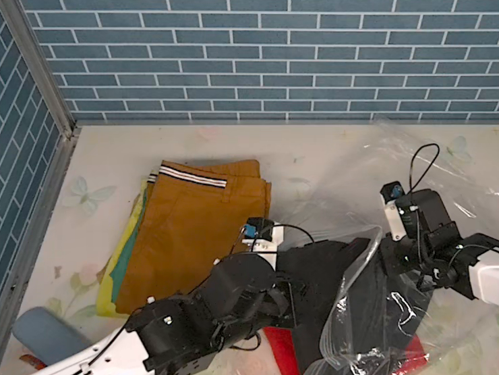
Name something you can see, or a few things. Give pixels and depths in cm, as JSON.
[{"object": "dark green garment", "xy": [117, 280], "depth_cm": 87.7}]
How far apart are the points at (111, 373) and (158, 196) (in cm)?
48.1
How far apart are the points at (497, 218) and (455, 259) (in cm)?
48.9
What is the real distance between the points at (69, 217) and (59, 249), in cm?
8.2
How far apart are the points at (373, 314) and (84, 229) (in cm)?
62.3
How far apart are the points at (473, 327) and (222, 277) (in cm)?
54.8
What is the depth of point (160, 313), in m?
0.547
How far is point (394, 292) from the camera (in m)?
0.863
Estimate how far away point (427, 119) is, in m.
1.275
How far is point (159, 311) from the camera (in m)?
0.548
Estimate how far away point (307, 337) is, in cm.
73.3
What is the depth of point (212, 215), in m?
0.916
